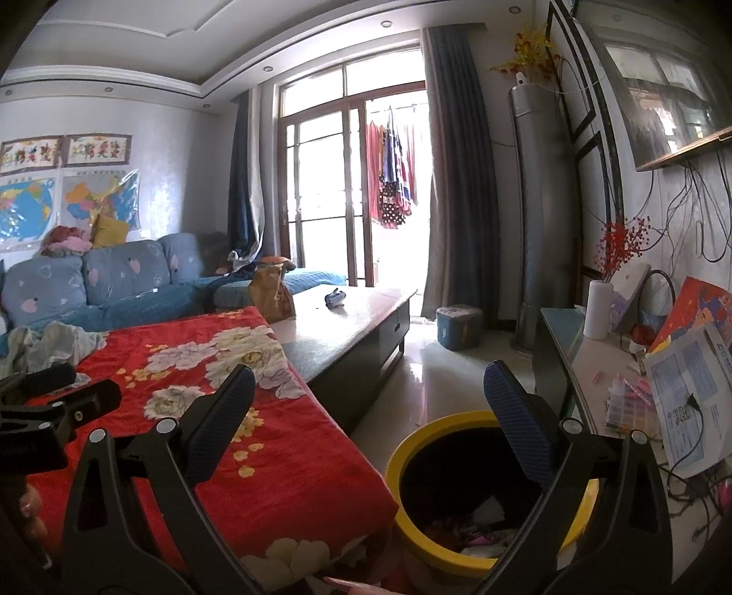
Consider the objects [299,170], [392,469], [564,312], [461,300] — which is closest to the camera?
[392,469]

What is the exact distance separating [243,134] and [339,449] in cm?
332.7

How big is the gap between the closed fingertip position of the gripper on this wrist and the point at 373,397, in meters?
1.216

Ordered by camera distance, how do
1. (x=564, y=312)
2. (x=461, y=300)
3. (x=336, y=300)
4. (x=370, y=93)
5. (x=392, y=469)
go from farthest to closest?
(x=370, y=93), (x=461, y=300), (x=336, y=300), (x=564, y=312), (x=392, y=469)

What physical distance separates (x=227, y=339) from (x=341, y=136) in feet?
8.418

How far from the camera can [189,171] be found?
9.116ft

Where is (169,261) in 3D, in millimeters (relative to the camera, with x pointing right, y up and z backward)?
(-2039, 313, -2394)

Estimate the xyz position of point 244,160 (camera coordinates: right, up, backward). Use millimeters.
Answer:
(-1314, 1411, -2619)

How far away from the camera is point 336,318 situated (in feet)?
4.061

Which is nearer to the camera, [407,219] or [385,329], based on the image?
[385,329]

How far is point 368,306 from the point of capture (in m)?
1.424

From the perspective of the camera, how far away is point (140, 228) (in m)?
2.288

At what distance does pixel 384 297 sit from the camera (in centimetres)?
162.6

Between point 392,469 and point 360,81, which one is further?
point 360,81

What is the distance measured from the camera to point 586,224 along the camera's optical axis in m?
1.338

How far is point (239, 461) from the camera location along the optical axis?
22.5 centimetres

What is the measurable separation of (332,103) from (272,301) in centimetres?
236.2

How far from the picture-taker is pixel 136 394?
0.317 m

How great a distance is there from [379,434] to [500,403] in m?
1.105

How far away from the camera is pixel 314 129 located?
8.631ft

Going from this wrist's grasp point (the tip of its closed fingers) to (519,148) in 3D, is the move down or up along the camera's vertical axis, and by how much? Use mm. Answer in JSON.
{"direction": "up", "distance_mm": 974}

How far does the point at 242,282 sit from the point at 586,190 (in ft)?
8.283

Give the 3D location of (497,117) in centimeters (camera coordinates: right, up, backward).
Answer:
(99.4, 131.0, -166.0)

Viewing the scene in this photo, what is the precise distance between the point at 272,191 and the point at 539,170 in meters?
2.529

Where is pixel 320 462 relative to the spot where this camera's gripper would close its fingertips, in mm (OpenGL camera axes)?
(-45, -126, -101)

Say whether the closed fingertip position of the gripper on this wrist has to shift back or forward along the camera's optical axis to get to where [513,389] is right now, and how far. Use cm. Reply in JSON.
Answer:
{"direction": "back", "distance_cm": 4.3}

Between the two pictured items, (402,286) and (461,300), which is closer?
(461,300)
